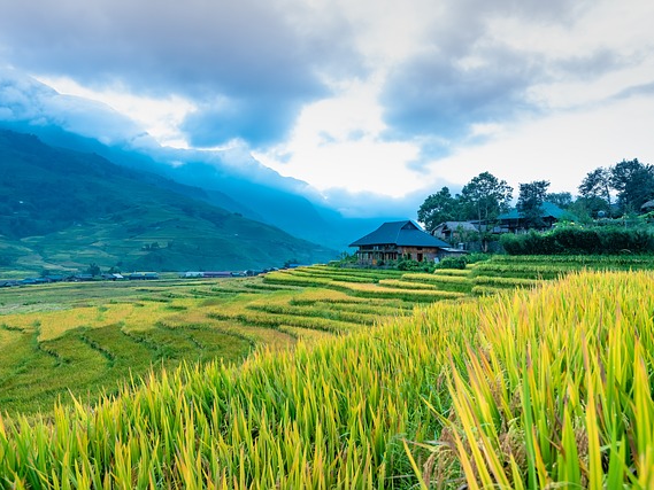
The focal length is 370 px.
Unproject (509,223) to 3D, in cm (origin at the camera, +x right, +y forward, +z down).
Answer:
(2670, 5395, -315)

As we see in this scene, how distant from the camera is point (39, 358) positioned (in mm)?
14233

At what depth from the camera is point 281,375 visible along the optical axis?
12.5ft

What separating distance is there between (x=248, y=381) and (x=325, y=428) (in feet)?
4.98

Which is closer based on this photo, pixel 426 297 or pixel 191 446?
pixel 191 446

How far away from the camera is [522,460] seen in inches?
55.5

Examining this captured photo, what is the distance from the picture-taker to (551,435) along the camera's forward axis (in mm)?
1315

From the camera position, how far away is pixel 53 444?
2.65 meters

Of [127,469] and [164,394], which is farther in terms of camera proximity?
[164,394]

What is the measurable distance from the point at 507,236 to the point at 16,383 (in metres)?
30.6

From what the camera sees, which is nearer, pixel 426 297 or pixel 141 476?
pixel 141 476

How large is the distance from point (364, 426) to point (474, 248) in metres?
51.7

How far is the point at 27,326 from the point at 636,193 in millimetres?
67185

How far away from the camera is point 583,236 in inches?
971

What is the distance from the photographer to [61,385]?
1097 cm

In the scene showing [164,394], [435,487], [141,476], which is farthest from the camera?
[164,394]

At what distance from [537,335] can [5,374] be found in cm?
1587

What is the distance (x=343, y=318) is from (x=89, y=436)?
1520 centimetres

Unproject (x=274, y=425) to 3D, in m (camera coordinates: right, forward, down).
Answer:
(-0.39, 2.75, 1.33)

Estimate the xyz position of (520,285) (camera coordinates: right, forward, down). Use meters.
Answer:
(9.87, 18.87, 2.07)

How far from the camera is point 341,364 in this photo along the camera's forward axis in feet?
13.2

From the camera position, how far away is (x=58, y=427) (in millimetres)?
2843

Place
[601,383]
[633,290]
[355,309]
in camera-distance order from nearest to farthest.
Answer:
[601,383] < [633,290] < [355,309]
